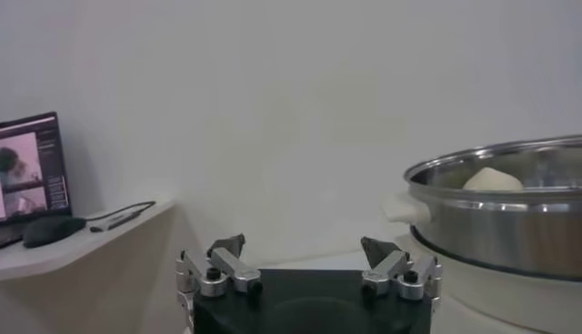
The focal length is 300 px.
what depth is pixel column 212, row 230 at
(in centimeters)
I'd say 75.8 centimeters.

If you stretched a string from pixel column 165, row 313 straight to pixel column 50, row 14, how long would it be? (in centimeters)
Roughly 82.2 centimeters.

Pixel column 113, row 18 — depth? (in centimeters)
72.3 centimeters from the camera.

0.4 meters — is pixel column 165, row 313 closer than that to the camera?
no

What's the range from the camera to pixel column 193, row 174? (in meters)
0.746 meters.

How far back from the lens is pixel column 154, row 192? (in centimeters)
Pixel column 154, row 192 sits about 76.1 centimeters away.

